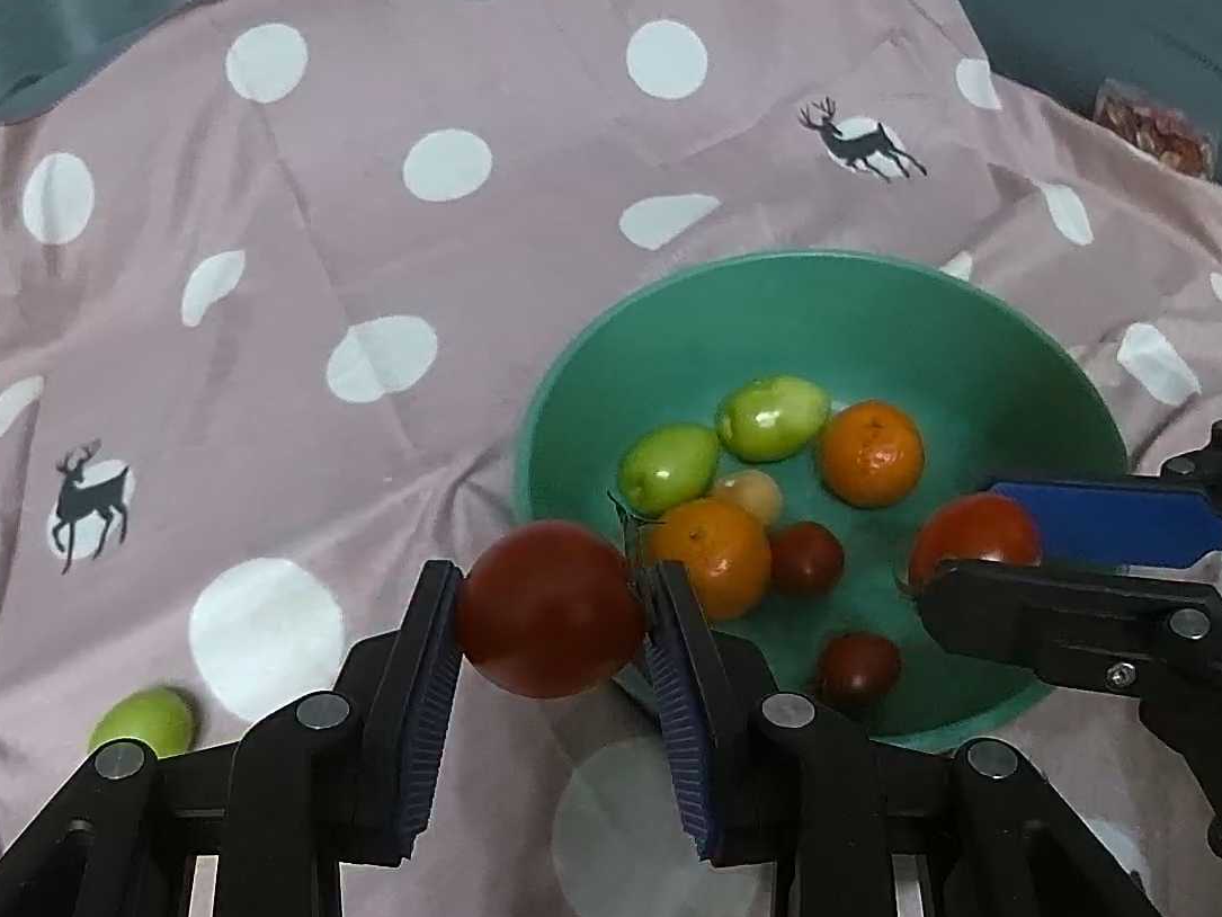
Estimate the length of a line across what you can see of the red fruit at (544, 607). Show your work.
True size ~ 2.8 cm
Edges: (516, 530), (575, 693)
Apparent size = sqrt((575 - 516)**2 + (693 - 530)**2) = 173 px
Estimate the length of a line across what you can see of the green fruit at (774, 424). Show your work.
True size ~ 3.5 cm
Edges: (767, 377), (780, 460)
Apparent size = sqrt((780 - 767)**2 + (460 - 377)**2) = 84 px
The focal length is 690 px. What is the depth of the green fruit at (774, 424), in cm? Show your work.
Depth = focal length * true size / apparent size = 690 * 3.5 / 84 = 28.8 cm
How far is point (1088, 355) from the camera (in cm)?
30.6
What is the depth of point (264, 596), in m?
0.256
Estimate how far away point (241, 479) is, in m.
0.332
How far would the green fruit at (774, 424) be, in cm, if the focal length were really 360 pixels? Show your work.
Depth = focal length * true size / apparent size = 360 * 3.5 / 84 = 15.0 cm
